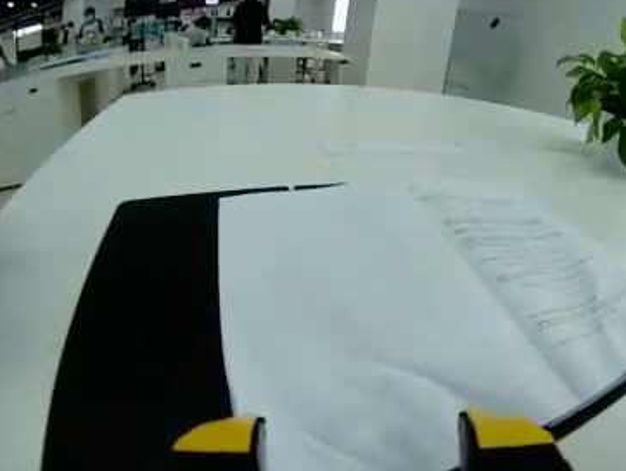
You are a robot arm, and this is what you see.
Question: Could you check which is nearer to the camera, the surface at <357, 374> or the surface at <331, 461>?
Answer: That's the surface at <331, 461>.

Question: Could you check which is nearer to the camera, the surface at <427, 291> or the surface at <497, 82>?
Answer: That's the surface at <427, 291>.

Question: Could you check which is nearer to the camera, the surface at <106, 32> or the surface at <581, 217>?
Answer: That's the surface at <581, 217>.

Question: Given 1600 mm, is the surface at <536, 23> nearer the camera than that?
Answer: no

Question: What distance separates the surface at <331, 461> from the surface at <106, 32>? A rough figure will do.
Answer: They're about 6383 mm apart.

